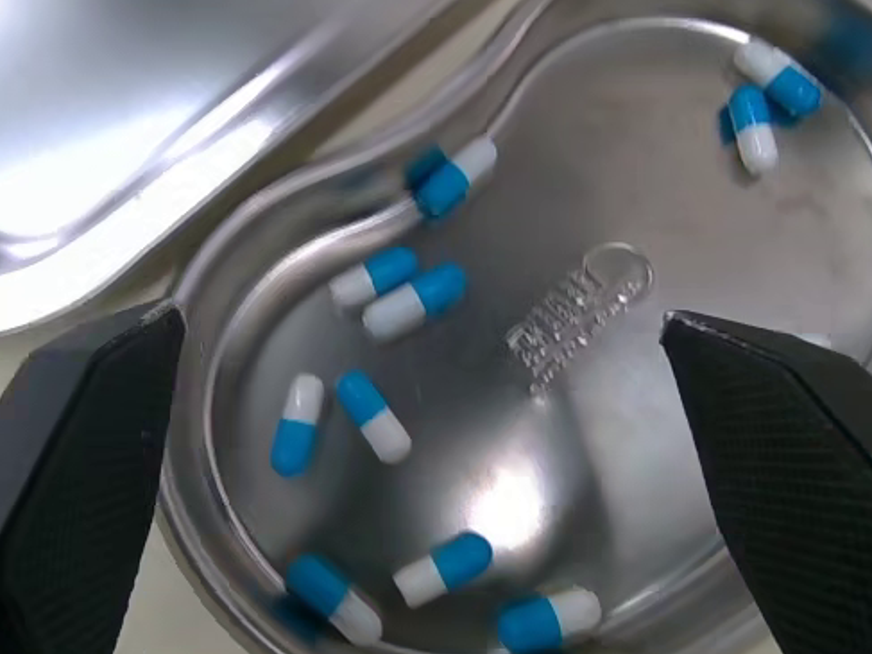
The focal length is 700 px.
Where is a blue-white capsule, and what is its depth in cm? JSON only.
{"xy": [462, 558], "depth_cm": 13.5}
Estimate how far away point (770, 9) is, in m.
0.16
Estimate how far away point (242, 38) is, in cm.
18.2
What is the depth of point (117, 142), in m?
0.17
